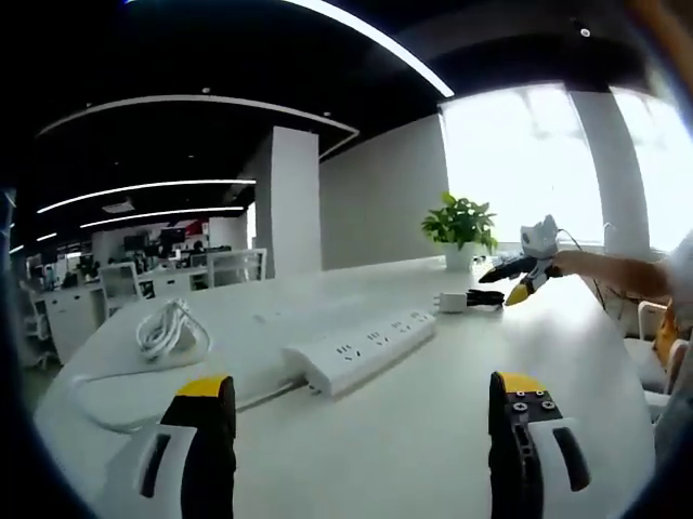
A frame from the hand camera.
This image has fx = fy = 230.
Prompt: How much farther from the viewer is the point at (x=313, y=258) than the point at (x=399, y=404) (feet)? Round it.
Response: 10 ft

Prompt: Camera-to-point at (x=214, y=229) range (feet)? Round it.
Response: 14 ft

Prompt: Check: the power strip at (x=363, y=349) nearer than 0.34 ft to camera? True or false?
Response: False

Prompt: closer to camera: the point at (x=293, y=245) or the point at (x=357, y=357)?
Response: The point at (x=357, y=357)

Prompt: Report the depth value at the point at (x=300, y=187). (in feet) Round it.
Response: 9 ft

